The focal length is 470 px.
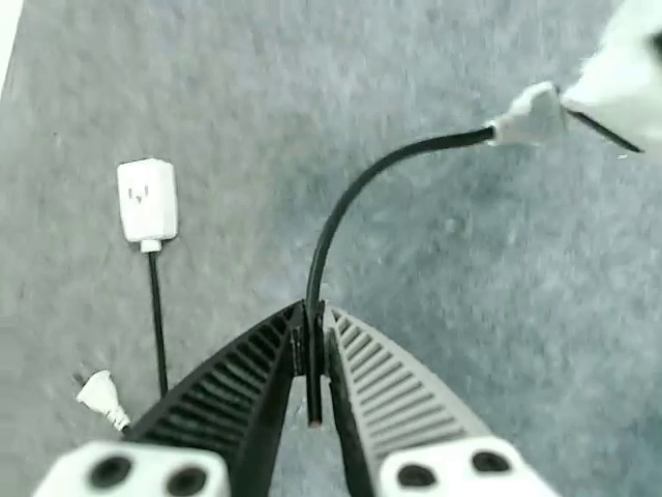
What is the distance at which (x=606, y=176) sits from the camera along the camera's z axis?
22.8 cm

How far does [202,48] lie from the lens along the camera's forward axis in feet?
0.966

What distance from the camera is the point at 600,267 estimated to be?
0.228 metres

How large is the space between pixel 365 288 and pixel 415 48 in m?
0.134

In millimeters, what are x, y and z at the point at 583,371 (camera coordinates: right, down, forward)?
(124, 60, 230)

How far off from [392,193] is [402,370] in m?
0.165

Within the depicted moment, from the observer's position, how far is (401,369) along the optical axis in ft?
0.340

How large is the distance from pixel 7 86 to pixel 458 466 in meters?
0.401

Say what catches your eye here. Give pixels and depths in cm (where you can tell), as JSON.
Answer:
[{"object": "cable", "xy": [341, 207]}, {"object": "socket", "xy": [146, 200], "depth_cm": 28.4}]

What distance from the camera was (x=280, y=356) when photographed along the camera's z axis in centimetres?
10.8

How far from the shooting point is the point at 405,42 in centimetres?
25.6

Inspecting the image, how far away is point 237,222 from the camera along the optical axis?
11.23 inches

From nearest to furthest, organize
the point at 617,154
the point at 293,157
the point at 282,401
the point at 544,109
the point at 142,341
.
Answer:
the point at 282,401, the point at 544,109, the point at 617,154, the point at 293,157, the point at 142,341

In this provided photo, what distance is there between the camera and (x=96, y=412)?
1.031 feet

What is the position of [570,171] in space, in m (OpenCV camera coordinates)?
(0.119, -0.038, 0.232)

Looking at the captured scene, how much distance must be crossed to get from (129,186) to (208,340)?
106mm

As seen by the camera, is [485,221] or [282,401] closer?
[282,401]

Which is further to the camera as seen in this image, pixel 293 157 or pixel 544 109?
pixel 293 157
